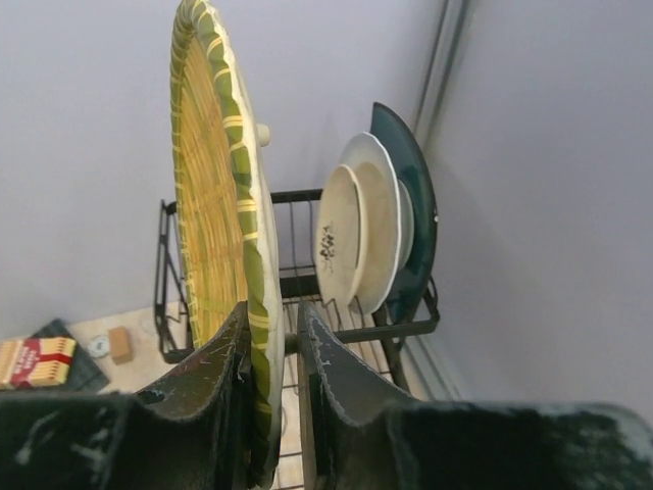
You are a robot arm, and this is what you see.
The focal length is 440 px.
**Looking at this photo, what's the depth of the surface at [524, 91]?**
43.9 centimeters.

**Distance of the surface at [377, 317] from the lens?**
Close to 42.7 centimeters.

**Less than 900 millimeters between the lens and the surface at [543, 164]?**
yes

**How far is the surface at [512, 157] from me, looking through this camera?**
47.4 centimeters from the camera.

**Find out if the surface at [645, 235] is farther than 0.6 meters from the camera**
no

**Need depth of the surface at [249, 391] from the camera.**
Looks like 9.3 centimeters.

